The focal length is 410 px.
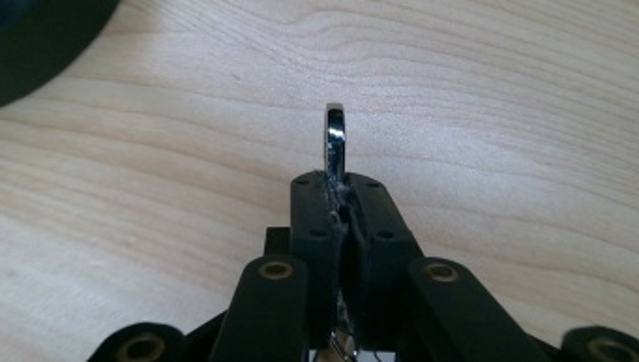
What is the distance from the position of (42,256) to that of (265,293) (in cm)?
10.9

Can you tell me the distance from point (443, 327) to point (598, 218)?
0.12 metres

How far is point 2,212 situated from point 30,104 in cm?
3.9

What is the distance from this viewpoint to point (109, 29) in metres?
0.15

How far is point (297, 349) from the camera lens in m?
0.06

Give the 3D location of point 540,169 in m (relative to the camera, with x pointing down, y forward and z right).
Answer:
(-0.004, 0.148, 0.078)

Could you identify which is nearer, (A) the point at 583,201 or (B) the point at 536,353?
(B) the point at 536,353

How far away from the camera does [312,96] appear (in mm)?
147

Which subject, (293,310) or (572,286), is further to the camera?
(572,286)

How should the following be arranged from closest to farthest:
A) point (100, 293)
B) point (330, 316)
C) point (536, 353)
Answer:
point (536, 353) → point (330, 316) → point (100, 293)

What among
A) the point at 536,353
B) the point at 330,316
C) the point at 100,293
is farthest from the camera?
the point at 100,293

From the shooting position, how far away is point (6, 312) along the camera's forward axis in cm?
13.0

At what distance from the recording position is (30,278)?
13.2 cm

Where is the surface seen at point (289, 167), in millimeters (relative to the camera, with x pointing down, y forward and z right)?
(-5, 143, -11)

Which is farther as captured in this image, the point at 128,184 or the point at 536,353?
the point at 128,184

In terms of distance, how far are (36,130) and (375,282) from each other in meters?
0.13

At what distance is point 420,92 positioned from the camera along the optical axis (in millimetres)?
150

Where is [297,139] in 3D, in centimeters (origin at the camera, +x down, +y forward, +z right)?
(-1.4, 14.4, -0.8)

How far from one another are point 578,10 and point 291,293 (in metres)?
0.16

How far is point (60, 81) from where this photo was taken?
14.2 centimetres

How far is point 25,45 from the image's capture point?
0.12m

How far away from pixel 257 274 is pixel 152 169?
8.5 centimetres

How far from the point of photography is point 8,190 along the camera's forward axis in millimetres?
135
